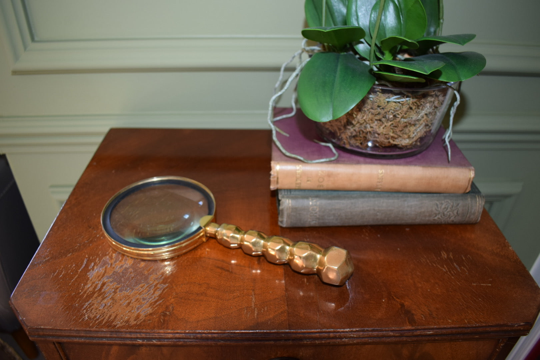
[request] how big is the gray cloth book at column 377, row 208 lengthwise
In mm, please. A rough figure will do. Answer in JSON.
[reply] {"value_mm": 211}
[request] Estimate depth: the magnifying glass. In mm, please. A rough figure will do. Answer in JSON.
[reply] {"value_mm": 469}
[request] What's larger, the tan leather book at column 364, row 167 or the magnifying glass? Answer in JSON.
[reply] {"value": "magnifying glass"}
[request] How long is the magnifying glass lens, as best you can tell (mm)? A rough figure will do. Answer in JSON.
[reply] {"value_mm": 105}
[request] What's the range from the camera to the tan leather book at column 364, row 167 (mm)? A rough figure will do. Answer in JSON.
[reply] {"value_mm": 474}
